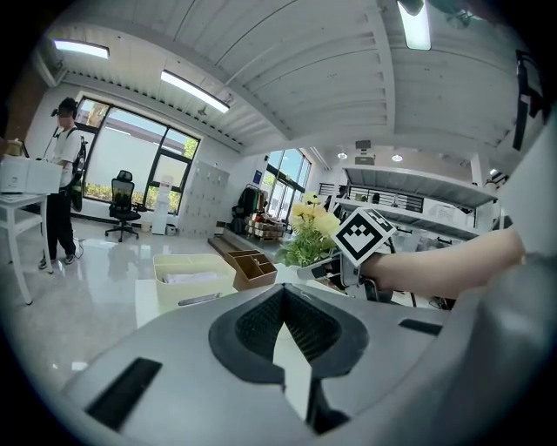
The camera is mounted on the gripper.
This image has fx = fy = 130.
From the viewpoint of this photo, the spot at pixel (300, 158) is 6.15 m away.
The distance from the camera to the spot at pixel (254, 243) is 2.91 m.
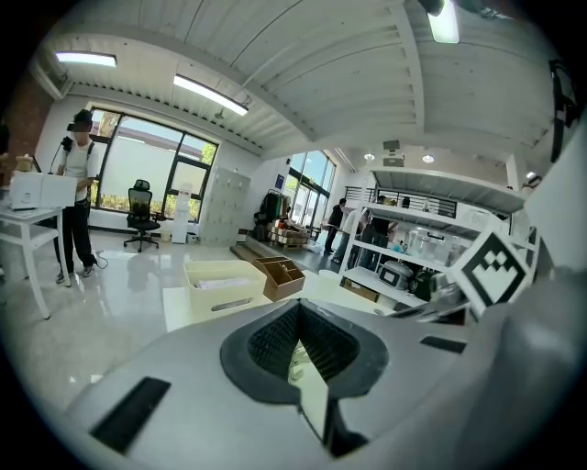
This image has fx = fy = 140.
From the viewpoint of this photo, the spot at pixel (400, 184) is 1.41 m away.
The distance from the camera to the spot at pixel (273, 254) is 2.91 m.
